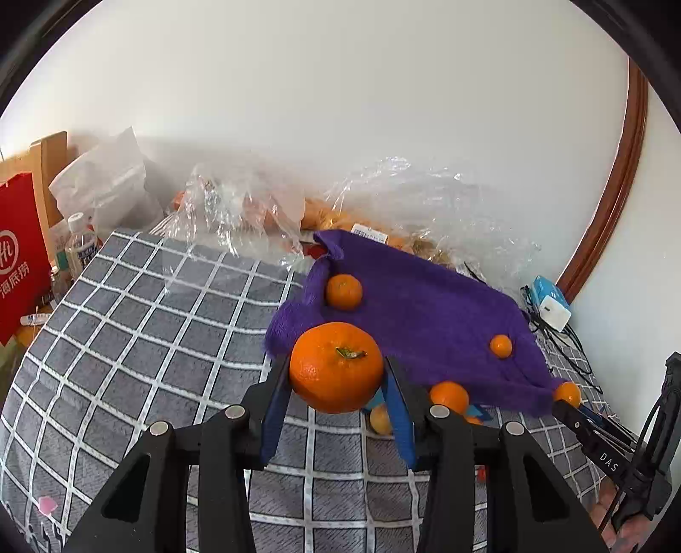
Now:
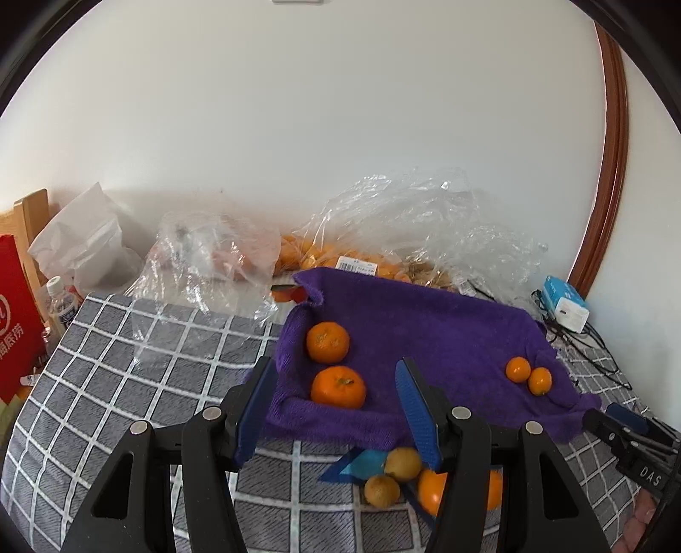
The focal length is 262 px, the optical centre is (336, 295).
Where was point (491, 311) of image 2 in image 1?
[482, 292]
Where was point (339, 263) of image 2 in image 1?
[353, 229]
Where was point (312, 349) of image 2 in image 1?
[331, 294]
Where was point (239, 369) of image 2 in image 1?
[264, 306]
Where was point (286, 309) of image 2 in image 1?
[309, 260]
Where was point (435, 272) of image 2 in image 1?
[437, 250]
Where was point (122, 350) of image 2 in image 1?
[150, 283]
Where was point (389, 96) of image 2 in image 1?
[419, 89]
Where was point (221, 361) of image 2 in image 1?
[247, 298]
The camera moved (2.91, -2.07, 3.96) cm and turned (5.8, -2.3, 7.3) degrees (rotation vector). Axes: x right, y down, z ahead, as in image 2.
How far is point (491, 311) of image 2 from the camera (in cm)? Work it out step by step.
Match in image 1: (482, 292)
Lens distortion: too large to triangulate
Depth by eye ≈ 33.0 cm
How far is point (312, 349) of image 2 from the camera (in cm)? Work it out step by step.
Match in image 1: (331, 294)
Lens distortion: small
Corrected for the turn = (331, 294) rotated by (-5.8, 2.3, -7.3) degrees = (343, 321)
Parallax in x = 343 - 312 = 31 px
Pixels from centre = 343 - 336 = 7 px
Depth = (focal length · move right - pixels from centre · move ahead) / parallax = (262 · 2.91 - 7 · 3.96) / 31 = (762.42 - 27.72) / 31 = 734.7 / 31 = 23.7 cm
